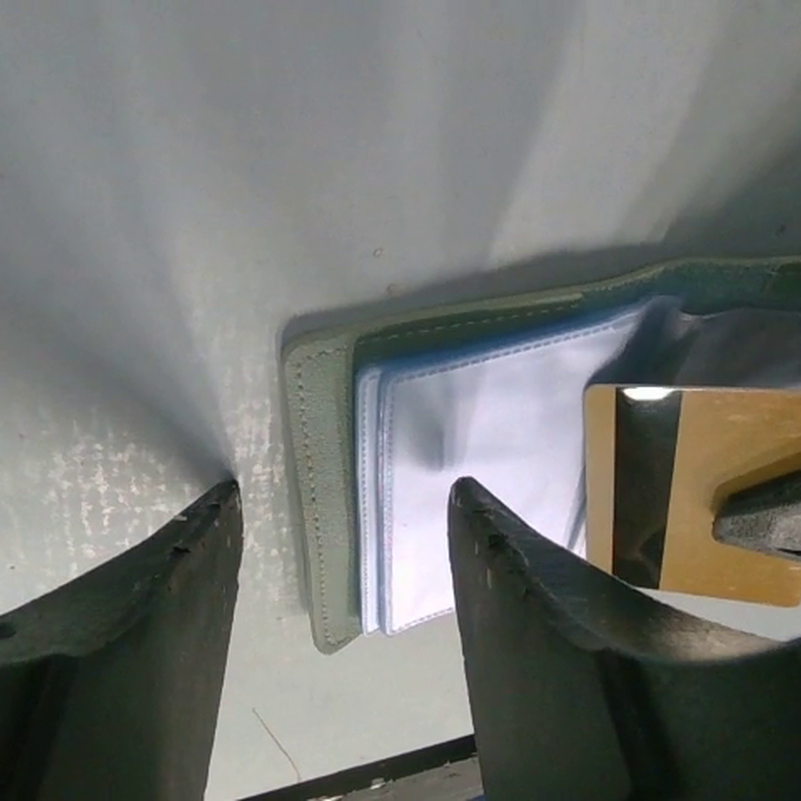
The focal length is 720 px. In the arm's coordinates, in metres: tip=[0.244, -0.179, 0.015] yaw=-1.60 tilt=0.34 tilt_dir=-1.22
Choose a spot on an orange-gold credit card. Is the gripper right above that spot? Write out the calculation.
Orange-gold credit card: pixel (683, 446)
Where the gripper would land: (327, 466)
Gap right in the image ≈ 0.076 m
Gap up in the image ≈ 0.000 m
Image right, in the arm's axes = (cos(yaw), sin(yaw)) = (cos(-1.60), sin(-1.60)) = (-0.029, -1.000)
Image up, in the arm's axes = (-sin(yaw), cos(yaw)) = (1.000, -0.029)
Move = gap right × image right + gap up × image up = 0.076 × (-0.029, -1.000) + 0.000 × (1.000, -0.029) = (-0.002, -0.076) m
Target = tip + move = (0.244, -0.179) + (-0.002, -0.076) = (0.242, -0.255) m
Length of the move = √((-0.002)² + (-0.076)²) = 0.076 m
Lined up (within 0.02 m)? 0.076 ≥ 0.02, so no
